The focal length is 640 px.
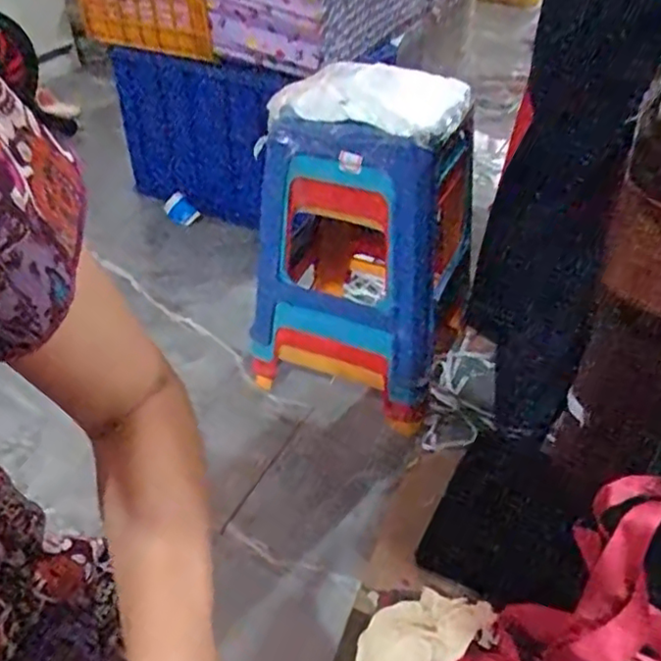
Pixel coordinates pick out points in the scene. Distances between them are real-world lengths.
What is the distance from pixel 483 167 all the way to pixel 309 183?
3.577 feet

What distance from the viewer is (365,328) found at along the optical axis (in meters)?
1.073

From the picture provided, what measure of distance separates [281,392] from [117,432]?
3.019ft

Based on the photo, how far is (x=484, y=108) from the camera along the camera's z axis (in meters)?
2.447

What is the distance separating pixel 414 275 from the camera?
1.030 meters

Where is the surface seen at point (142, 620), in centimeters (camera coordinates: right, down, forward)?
(-8.5, 13.1, 29.0)

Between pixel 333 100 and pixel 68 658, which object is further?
pixel 333 100

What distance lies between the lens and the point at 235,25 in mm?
1499

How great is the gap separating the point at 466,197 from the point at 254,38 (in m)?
0.653

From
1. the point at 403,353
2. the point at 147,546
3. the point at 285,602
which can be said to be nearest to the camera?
the point at 147,546

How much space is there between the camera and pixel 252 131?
158.6cm

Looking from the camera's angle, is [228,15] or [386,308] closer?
[386,308]

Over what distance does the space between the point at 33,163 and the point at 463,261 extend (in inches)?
42.93

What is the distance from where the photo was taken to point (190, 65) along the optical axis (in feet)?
5.277

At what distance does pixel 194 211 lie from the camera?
175.8cm

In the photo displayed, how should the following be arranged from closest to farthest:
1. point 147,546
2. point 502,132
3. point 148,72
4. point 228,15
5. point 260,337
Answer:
point 147,546, point 260,337, point 228,15, point 148,72, point 502,132

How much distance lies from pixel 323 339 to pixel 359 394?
0.137 metres

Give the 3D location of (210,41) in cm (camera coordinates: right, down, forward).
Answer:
(-29.2, -70.3, 156.3)

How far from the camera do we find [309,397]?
124.4 cm

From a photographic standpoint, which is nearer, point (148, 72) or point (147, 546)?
point (147, 546)

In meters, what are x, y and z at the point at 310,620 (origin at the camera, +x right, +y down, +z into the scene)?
(-0.030, 0.432, 0.957)

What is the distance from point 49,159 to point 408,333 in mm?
826

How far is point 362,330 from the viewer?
1.078 m
